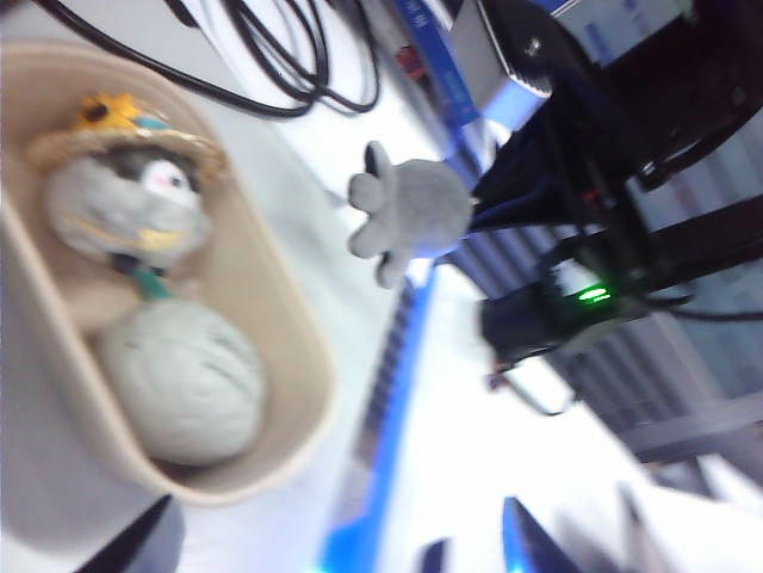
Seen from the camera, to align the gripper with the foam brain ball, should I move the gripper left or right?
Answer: left
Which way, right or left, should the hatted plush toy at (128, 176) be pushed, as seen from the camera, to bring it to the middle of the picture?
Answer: right
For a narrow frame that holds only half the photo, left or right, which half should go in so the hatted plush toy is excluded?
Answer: right
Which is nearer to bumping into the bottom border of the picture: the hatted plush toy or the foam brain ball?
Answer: the foam brain ball
